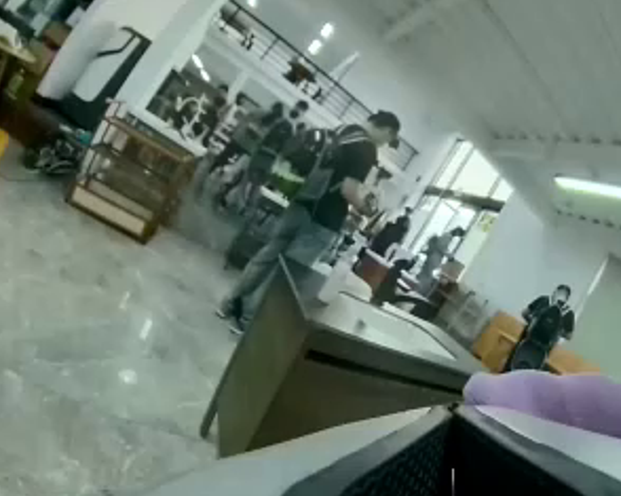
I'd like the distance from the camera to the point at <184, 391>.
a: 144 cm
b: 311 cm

a

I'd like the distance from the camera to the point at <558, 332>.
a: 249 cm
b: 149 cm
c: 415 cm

a

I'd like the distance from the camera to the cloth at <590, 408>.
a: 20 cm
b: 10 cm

b

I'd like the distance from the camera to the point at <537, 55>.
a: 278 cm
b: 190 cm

b

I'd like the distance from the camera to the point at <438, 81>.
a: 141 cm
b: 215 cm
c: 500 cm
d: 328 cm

d

